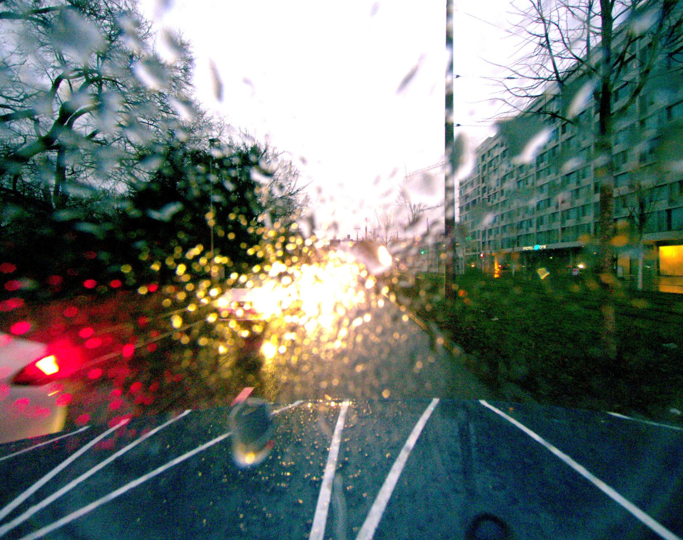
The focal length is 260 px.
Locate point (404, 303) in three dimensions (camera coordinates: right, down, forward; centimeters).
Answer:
(238, 126, 990)

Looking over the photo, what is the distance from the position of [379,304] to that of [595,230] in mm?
43718

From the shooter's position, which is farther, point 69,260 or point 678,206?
point 678,206

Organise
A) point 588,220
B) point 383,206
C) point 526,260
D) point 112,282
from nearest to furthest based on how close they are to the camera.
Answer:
point 112,282 < point 383,206 < point 588,220 < point 526,260

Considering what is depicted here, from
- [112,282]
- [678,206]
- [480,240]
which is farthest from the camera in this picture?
[480,240]

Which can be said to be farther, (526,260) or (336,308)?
(526,260)

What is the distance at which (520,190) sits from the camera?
2092 inches

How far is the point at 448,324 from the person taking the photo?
6.64 meters

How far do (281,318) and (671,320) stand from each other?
10.4 meters

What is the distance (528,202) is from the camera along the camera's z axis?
50.9 meters

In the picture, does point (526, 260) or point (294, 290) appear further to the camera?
point (526, 260)

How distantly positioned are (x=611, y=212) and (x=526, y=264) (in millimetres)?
20852

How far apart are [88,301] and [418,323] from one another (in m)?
9.10

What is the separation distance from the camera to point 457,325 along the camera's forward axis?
6495 mm

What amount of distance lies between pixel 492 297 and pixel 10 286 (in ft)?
52.1

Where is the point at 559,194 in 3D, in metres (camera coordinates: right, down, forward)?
(36.49, -12.66, 43.15)

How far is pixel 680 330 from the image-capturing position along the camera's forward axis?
18.6 ft

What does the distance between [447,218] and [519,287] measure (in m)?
10.6

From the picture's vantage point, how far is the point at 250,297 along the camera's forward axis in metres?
7.27

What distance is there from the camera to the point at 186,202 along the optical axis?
13667 millimetres

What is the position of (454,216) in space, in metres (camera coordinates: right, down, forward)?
(3.51, -1.64, 8.09)

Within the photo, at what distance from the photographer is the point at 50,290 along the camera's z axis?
774 centimetres

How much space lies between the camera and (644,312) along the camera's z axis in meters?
7.67
